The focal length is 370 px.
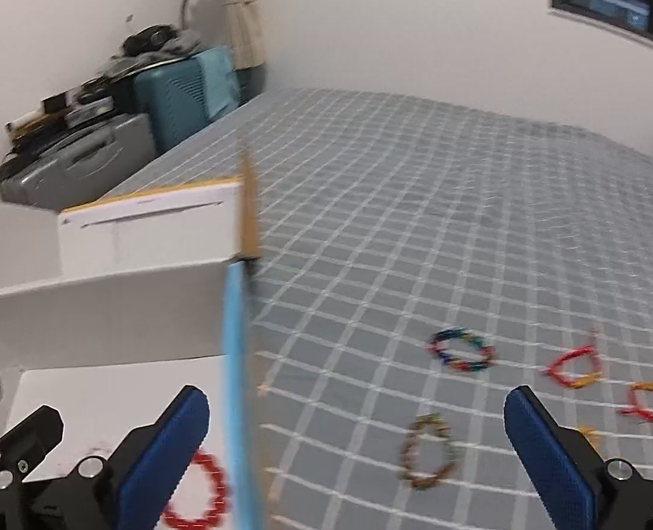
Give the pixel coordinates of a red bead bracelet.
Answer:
[199, 495]

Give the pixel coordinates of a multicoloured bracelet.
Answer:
[464, 352]

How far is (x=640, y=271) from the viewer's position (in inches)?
18.50

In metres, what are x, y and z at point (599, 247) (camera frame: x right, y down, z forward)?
(0.489, -0.041, 0.531)

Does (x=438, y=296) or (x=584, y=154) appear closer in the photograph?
(x=438, y=296)

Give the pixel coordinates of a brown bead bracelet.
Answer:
[429, 453]

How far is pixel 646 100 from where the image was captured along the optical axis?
0.725m

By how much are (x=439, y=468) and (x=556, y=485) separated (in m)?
0.228

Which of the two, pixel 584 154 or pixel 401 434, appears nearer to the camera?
pixel 401 434

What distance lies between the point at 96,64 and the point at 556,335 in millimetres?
1339

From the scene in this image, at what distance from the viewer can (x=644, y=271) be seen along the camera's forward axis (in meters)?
0.469

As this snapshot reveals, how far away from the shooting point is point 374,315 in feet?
1.355

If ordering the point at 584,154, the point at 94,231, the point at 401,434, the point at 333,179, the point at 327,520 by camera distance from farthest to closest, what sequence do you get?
the point at 584,154
the point at 333,179
the point at 94,231
the point at 401,434
the point at 327,520

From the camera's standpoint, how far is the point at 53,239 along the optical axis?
0.470 metres

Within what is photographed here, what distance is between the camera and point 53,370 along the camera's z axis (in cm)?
33.9

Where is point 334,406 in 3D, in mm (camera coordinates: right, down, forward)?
(6, 128, 315)

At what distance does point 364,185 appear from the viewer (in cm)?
71.5

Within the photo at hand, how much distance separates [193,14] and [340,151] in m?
0.941

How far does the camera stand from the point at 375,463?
268 mm

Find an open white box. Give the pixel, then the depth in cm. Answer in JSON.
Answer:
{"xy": [113, 295], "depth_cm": 29.8}

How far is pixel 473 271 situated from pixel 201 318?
0.357 m
